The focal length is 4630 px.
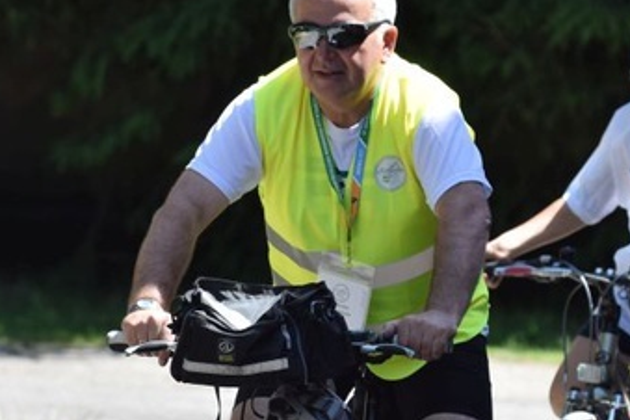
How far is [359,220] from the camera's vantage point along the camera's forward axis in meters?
10.1

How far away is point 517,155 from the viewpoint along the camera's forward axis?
31469 millimetres

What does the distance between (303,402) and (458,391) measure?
852 millimetres

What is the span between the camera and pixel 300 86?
10.3 m

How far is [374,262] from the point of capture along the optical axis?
401 inches

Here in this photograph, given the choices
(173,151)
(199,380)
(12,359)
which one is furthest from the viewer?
(173,151)

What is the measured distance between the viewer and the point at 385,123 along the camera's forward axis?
10.1m

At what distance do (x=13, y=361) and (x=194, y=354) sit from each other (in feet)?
57.8

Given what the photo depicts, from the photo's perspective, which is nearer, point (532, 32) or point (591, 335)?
point (591, 335)

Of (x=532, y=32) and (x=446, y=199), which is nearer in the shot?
(x=446, y=199)

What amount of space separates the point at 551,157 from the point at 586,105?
5.90 feet

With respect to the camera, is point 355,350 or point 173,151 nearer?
point 355,350

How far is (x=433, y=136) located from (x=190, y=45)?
19.2 metres

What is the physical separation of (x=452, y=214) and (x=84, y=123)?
75.6 ft

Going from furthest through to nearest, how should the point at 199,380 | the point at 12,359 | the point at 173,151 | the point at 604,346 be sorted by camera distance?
the point at 173,151 → the point at 12,359 → the point at 604,346 → the point at 199,380

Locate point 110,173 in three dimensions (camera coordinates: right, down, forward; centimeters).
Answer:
(-148, -26, 3360)

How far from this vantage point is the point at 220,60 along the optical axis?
30351 mm

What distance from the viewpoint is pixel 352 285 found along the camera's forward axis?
10.2 metres

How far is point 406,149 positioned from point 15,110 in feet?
85.7

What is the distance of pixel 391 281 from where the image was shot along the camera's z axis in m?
10.2

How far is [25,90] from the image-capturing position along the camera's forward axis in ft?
113

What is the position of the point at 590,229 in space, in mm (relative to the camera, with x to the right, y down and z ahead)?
(1865, 132, 31363)

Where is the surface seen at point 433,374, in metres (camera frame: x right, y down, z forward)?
(0.26, 0.36, 10.17)
